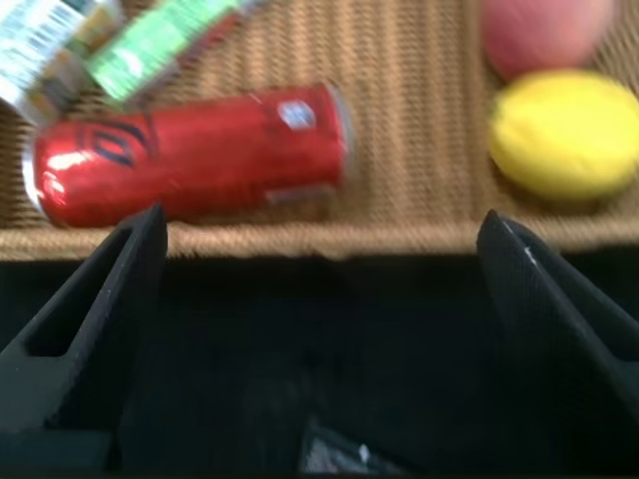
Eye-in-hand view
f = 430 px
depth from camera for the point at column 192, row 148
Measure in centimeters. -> 20.7
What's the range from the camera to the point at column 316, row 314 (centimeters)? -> 25.6
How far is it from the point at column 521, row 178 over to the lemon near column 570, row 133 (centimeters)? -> 3.3
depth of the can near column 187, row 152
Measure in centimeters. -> 20.7
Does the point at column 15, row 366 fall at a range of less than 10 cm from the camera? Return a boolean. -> true
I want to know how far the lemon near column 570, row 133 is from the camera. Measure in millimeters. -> 228
